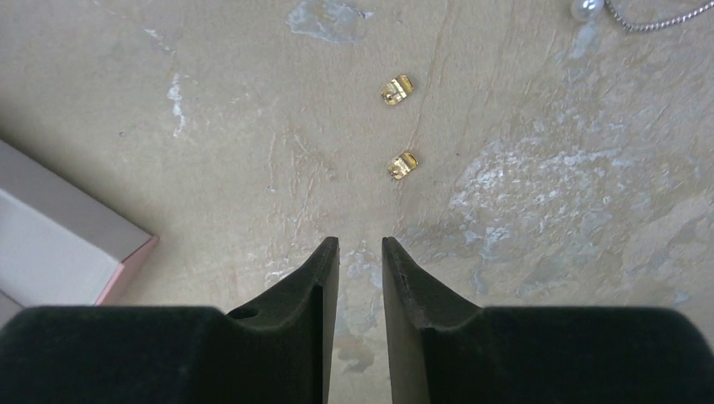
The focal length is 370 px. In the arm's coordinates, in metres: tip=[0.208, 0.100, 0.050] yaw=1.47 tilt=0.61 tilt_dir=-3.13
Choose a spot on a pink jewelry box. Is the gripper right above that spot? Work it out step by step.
Pink jewelry box: at (87, 246)
Where the gripper would land: (367, 213)
Offset right in the picture ≈ -0.131 m
Offset up in the picture ≈ -0.009 m
Picture right, in the arm's axes = (cos(yaw), sin(yaw)) = (cos(1.47), sin(1.47)) = (0.101, 0.995)
Picture up, in the arm's axes = (-sin(yaw), cos(yaw)) = (-0.995, 0.101)
Move = offset right * picture right + offset up * picture up = -0.131 * (0.101, 0.995) + (-0.009) * (-0.995, 0.101) = (-0.004, -0.131) m
Target = tip + move = (0.208, 0.100) + (-0.004, -0.131) = (0.204, -0.031) m
Distance to move = sqrt((-0.004)^2 + (-0.131)^2) = 0.131 m
Lined up (within 0.02 m)? 0.131 >= 0.02, so no
